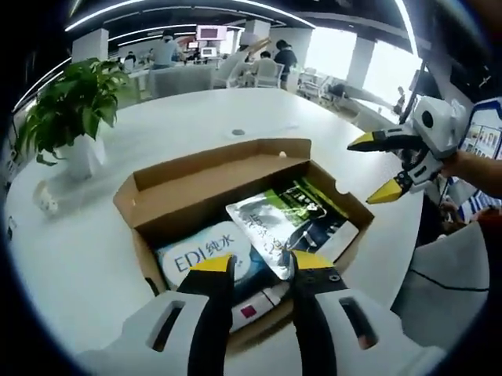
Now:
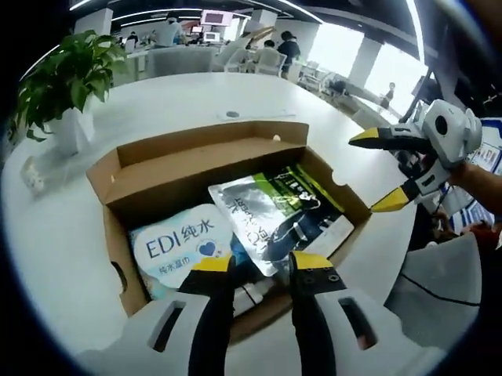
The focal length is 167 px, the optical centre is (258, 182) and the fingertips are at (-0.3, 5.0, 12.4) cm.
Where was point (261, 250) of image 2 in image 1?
[277, 258]
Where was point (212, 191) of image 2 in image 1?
[229, 210]
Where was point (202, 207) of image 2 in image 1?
[222, 224]
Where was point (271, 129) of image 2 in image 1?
[276, 146]
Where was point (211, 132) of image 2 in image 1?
[221, 153]
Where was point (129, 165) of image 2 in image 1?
[146, 188]
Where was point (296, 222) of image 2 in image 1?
[306, 231]
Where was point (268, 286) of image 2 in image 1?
[285, 289]
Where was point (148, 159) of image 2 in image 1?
[164, 182]
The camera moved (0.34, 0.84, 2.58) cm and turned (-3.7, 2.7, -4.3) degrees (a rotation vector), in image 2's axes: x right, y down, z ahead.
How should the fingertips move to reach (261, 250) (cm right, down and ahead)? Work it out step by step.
In image 1: (277, 258)
Lens distortion: small
Without the rotation = (277, 258) rotated by (3.7, -2.7, 4.3) degrees = (263, 246)
Disparity in y = 246 - 250 = -4 px, too small to triangulate
Depth ≈ 15.4 cm
Right of the camera ≈ 0.4 cm
Down from the camera ≈ 6.7 cm
From the fingertips = (right, down, depth) - fingertips = (0.4, 6.7, 15.4) - (-0.3, 5.0, 12.4) = (0.7, 1.7, 3.0) cm
Is that point where the fingertips would close? no
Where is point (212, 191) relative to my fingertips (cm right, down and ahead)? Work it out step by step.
In image 1: (229, 210)
Lens distortion: small
Without the rotation = (229, 210) rotated by (3.7, -2.7, 4.3) degrees = (219, 197)
Disparity in x = 219 - 212 = 7 px, too small to triangulate
Depth ≈ 18.4 cm
Right of the camera ≈ -5.2 cm
Down from the camera ≈ 1.1 cm
From the fingertips = (right, down, depth) - fingertips = (-5.2, 1.1, 18.4) - (-0.3, 5.0, 12.4) = (-4.9, -3.9, 6.0) cm
Is that point where the fingertips would close? no
